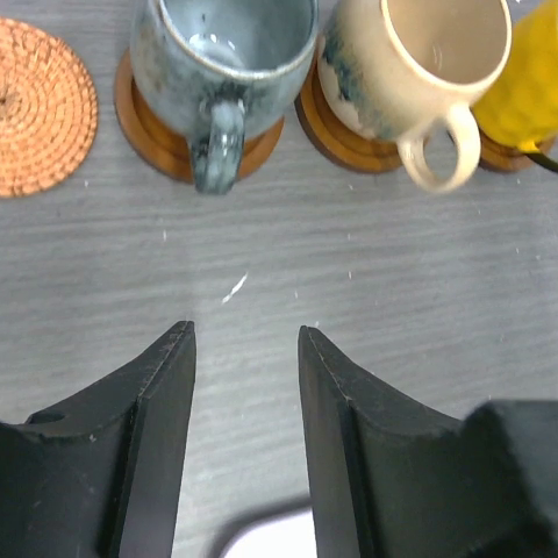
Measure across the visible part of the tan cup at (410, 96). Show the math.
Actual size ≈ 8.8 cm
Edges: (324, 96), (480, 96)
Size in pixels = 480 − 324 = 156 px
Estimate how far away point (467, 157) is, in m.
0.254
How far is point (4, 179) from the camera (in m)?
0.257
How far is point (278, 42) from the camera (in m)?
0.262
